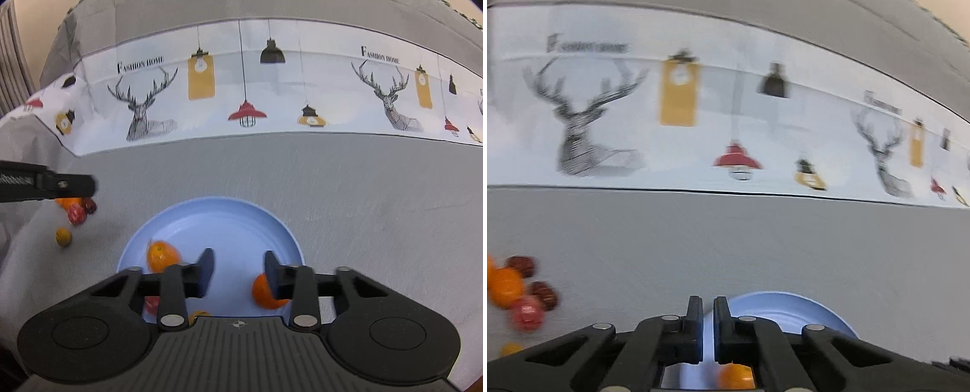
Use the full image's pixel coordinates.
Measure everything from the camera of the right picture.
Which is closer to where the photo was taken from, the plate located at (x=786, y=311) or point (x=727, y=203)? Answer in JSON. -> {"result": "plate located at (x=786, y=311)"}
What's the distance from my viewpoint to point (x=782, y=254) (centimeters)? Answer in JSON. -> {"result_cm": 40}
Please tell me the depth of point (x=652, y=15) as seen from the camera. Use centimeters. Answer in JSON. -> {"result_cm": 44}
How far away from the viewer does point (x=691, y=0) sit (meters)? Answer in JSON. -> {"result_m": 0.45}
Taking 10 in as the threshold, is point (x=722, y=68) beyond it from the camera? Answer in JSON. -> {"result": true}
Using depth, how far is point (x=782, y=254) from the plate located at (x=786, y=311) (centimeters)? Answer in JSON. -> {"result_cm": 10}
